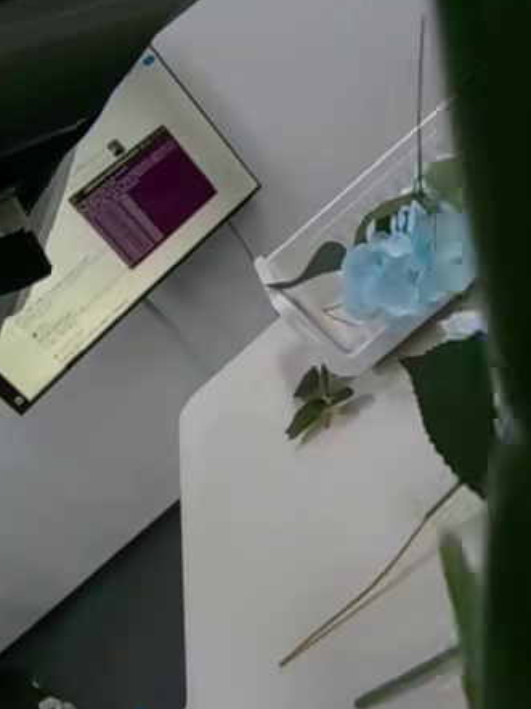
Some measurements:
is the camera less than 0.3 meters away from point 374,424 no
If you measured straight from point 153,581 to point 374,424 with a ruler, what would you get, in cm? Approximately 195.3 centimeters.
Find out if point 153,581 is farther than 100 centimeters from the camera yes
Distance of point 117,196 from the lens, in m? About 2.013 meters.
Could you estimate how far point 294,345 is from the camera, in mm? I'd estimate 873 millimeters.
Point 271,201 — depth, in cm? I'd estimate 230.7 centimeters.
